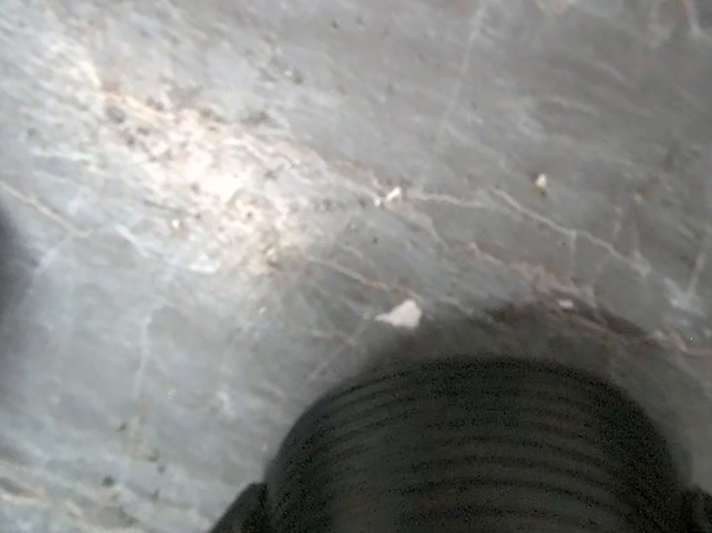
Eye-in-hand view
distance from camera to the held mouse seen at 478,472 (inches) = 3
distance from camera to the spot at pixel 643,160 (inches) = 3
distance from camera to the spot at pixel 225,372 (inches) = 4
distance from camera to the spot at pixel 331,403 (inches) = 4
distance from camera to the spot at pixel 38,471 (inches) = 4
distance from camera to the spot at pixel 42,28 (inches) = 4
